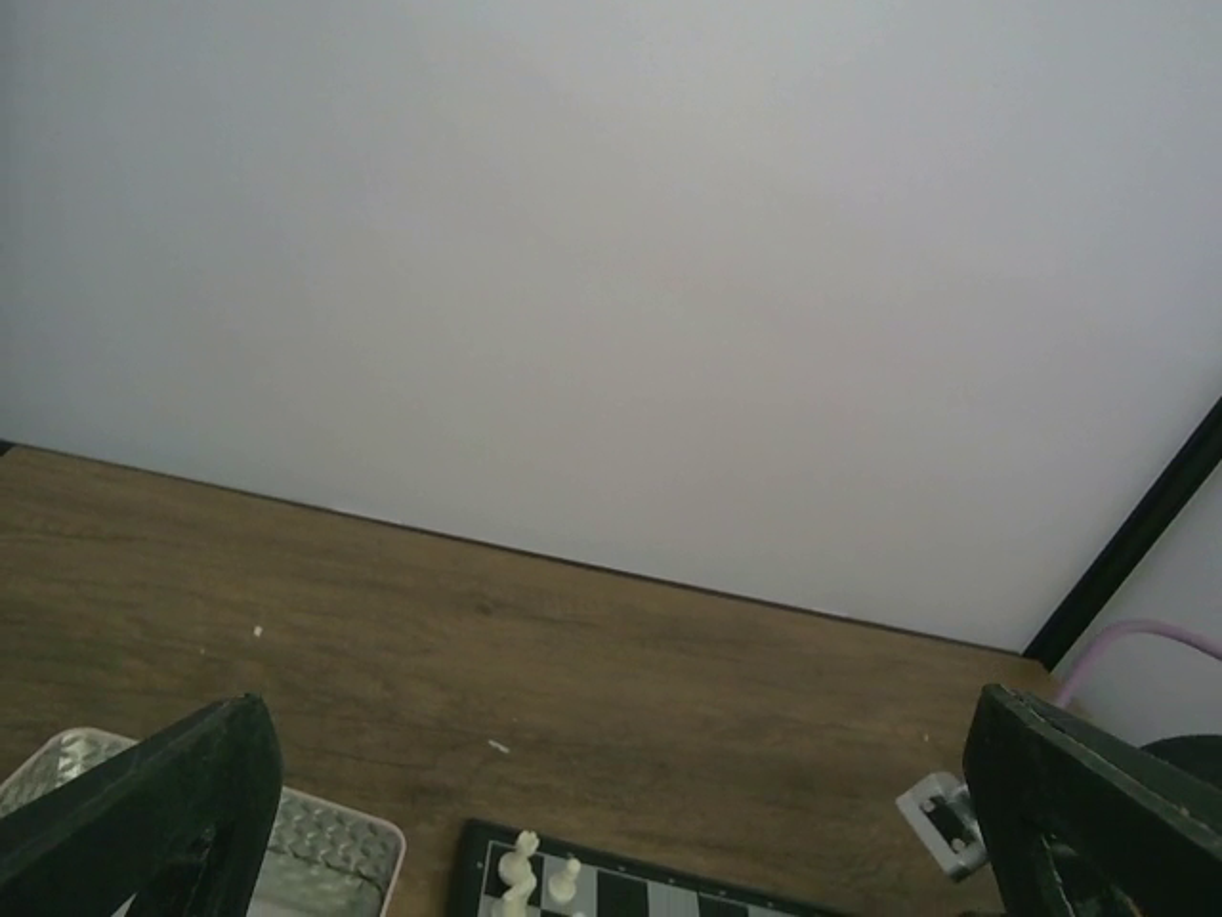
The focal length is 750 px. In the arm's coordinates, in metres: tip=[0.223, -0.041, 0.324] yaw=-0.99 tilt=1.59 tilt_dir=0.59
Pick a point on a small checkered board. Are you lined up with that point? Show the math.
Small checkered board: pixel (617, 887)
Spot straight below the gripper: below the picture
Error right in the picture: about 0.112 m
Error up in the picture: about 0.216 m
Picture right, in the arm's axes = (cos(yaw), sin(yaw)) = (cos(-0.99), sin(-0.99)) = (0.549, -0.836)
Picture up, in the arm's axes = (-sin(yaw), cos(yaw)) = (0.836, 0.549)
Move = error right * picture right + error up * picture up = 0.112 * (0.549, -0.836) + 0.216 * (0.836, 0.549) = (0.242, 0.025) m
New position = tip + move = (0.223, -0.041) + (0.242, 0.025) = (0.465, -0.016) m
Length of the move = sqrt(0.242^2 + 0.025^2) = 0.243 m
Lined up (within 0.02 m)? 0.243 >= 0.02, so no
